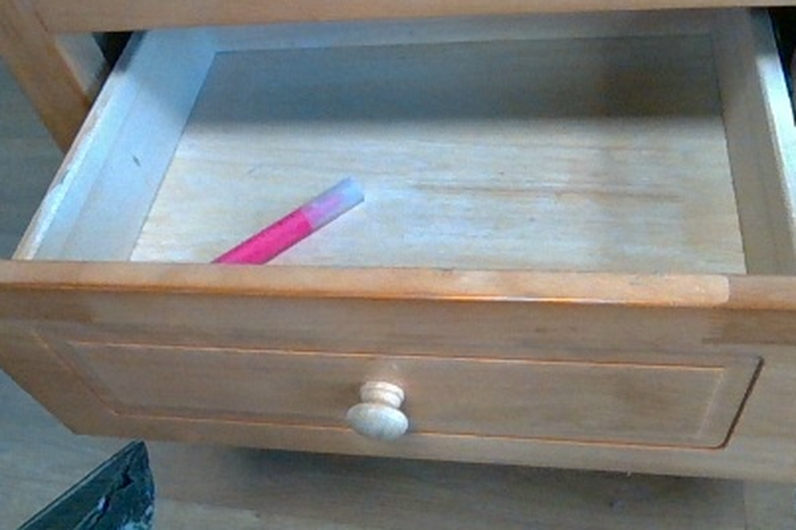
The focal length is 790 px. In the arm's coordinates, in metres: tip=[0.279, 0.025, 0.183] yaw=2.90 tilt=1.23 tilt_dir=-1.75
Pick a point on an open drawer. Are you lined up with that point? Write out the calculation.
Open drawer: pixel (555, 376)
Where the gripper would land if lowered straight down: below the picture
Offset right in the picture ≈ 0.027 m
Offset up in the picture ≈ 0.125 m
Picture right, in the arm's axes = (cos(yaw), sin(yaw)) = (cos(2.90), sin(2.90)) = (-0.971, 0.239)
Picture up, in the arm's axes = (-sin(yaw), cos(yaw)) = (-0.239, -0.971)
Move = offset right * picture right + offset up * picture up = 0.027 * (-0.971, 0.239) + 0.125 * (-0.239, -0.971) = (-0.056, -0.115) m
New position = tip + move = (0.279, 0.025) + (-0.056, -0.115) = (0.223, -0.090) m
Length of the move = sqrt((-0.056)^2 + (-0.115)^2) = 0.128 m
Lined up (within 0.02 m)? 0.128 >= 0.02, so no
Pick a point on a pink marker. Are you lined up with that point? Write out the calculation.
Pink marker: pixel (286, 224)
Where the gripper would land if lowered straight down: below the picture
Offset right in the picture ≈ -0.104 m
Offset up in the picture ≈ 0.260 m
Picture right, in the arm's axes = (cos(yaw), sin(yaw)) = (cos(2.90), sin(2.90)) = (-0.971, 0.239)
Picture up, in the arm's axes = (-sin(yaw), cos(yaw)) = (-0.239, -0.971)
Move = offset right * picture right + offset up * picture up = -0.104 * (-0.971, 0.239) + 0.260 * (-0.239, -0.971) = (0.039, -0.277) m
New position = tip + move = (0.279, 0.025) + (0.039, -0.277) = (0.318, -0.252) m
Length of the move = sqrt(0.039^2 + (-0.277)^2) = 0.280 m
Lined up (within 0.02 m)? 0.280 >= 0.02, so no
